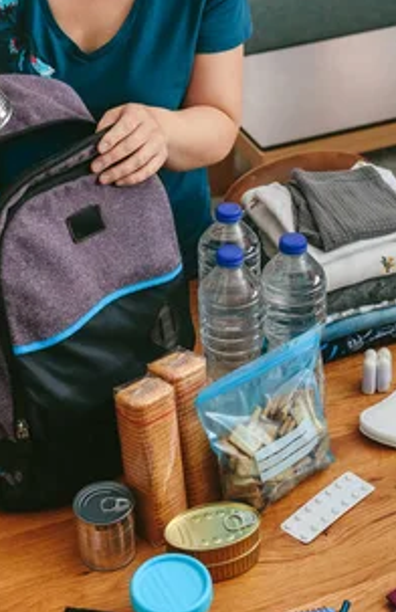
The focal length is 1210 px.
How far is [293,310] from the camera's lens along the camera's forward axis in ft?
4.55

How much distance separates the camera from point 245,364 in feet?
4.18

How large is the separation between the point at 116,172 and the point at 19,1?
31 centimetres

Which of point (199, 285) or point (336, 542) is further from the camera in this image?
point (199, 285)

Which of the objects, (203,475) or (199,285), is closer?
(203,475)

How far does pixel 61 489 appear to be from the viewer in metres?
1.25

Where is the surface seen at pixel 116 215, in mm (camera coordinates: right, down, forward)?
(-85, -94, 1251)

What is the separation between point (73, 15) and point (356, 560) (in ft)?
2.34

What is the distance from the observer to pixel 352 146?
2920 millimetres

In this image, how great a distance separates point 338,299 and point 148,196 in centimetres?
28

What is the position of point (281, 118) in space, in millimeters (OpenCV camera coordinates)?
(206, -461, 2964)

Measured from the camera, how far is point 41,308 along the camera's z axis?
46.2 inches

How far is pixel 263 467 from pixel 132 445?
5.6 inches

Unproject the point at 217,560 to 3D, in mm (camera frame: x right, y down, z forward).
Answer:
(18, 243, 1162)

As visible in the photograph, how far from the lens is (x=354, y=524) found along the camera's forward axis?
1.23 metres

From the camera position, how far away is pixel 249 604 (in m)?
1.15

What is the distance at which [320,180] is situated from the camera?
4.97 feet

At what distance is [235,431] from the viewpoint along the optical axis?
120cm

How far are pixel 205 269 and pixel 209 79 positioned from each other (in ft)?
0.77

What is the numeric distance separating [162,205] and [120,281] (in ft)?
0.34
